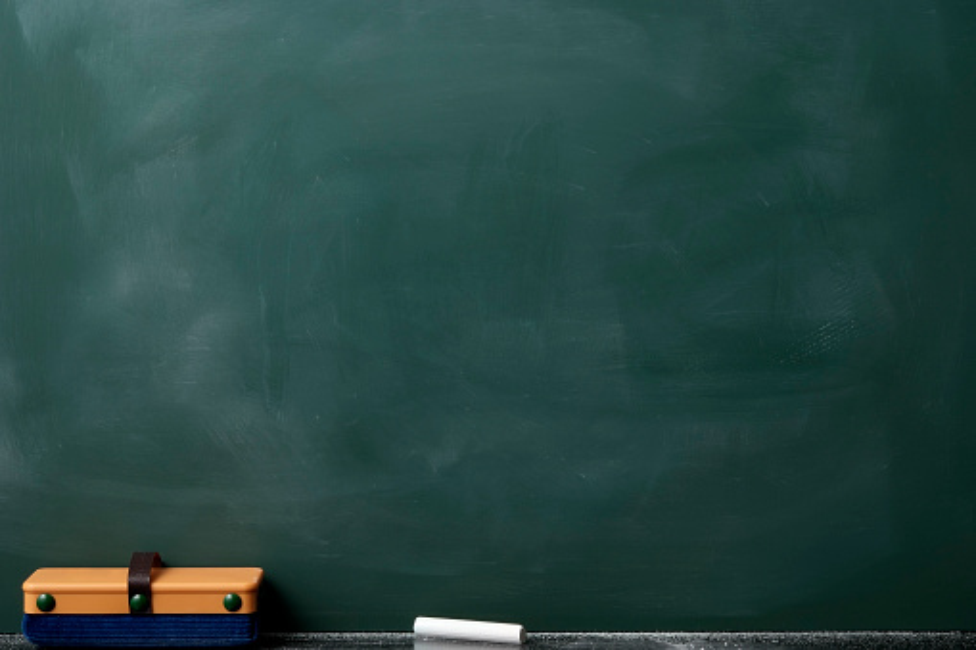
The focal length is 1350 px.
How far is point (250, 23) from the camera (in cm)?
84.8
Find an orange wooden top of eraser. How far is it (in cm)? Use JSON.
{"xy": [162, 589], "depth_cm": 83.2}
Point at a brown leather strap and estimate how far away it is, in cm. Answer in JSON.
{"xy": [142, 578], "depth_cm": 83.2}
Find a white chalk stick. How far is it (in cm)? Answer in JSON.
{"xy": [468, 629], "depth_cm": 84.1}
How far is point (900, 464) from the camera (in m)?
0.86
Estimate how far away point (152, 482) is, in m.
0.86
